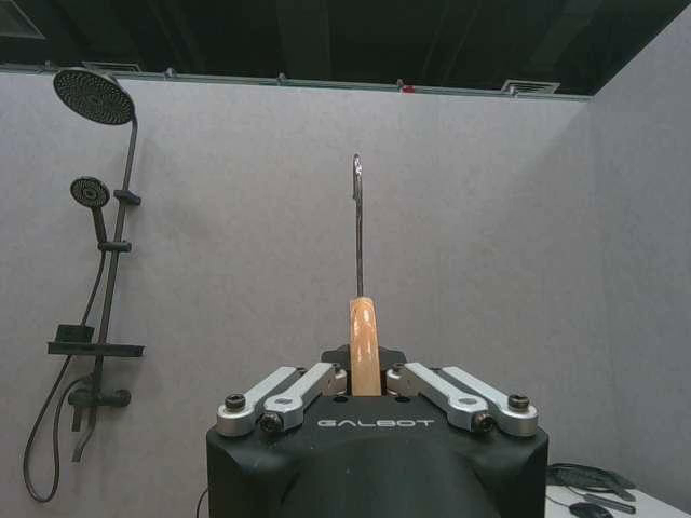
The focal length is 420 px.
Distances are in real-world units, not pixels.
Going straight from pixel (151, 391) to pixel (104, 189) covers 2.3 ft.
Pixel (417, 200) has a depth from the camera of 5.4 ft.
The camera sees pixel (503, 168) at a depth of 5.5 ft.
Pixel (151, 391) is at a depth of 4.8 ft.
